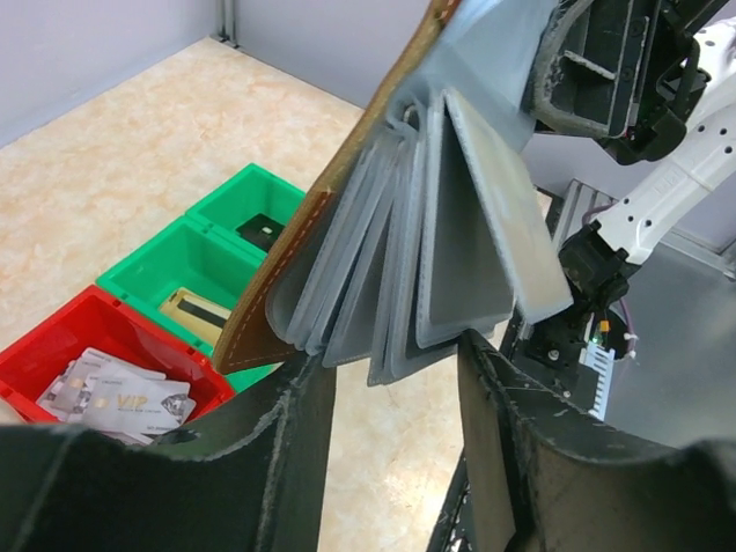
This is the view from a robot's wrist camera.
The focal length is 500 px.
1. Tell me which of the spot at <354, 151> and the spot at <299, 378> is more distant from the lens. Reply in plain English.
the spot at <354, 151>
2. Work out how far the spot at <88, 503> is from the camera's viewpoint. Reply in plain English.
4 cm or so.
3. What's the z-distance of the spot at <699, 66> from the camera? Reply in plain English.
The depth is 35 cm.
4. Which is nearest the camera out of the spot at <82, 314> and the spot at <564, 178>? Reply in plain English.
The spot at <82, 314> is in front.
5. If you measured straight from the spot at <88, 503> to the spot at <354, 151> with a ruler, what would you get? Reply in plain English.
About 10 cm apart.
